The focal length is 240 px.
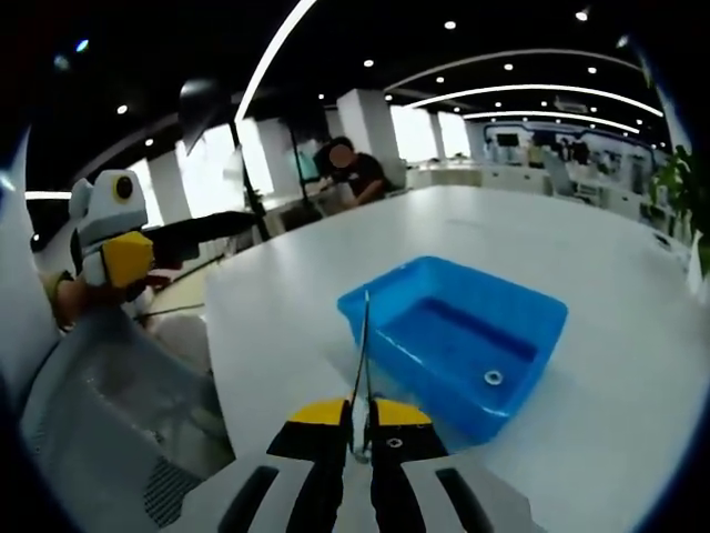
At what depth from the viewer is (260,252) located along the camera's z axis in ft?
2.09

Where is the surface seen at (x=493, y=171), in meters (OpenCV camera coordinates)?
(1.485, -1.240, 2.051)

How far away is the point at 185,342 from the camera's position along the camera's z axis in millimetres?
629

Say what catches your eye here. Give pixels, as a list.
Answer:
- slim metal tweezers (363,345)

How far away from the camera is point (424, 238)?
0.46m

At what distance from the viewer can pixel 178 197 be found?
289.9cm

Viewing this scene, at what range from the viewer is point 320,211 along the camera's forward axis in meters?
2.21

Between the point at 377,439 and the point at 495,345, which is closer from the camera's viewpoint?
the point at 377,439

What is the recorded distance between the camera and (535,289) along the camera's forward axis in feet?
0.78

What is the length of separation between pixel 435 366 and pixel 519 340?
0.274 feet

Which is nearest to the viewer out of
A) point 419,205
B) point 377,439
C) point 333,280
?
point 377,439

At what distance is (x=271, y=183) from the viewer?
3.69 metres

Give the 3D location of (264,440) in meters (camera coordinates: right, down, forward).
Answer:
(-0.074, 0.124, 0.147)

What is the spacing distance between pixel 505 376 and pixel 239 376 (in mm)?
254

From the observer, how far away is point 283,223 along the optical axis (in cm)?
272.1

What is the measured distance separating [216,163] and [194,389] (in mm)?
4252

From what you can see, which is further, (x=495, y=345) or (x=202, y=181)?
(x=202, y=181)

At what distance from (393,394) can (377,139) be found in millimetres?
3908
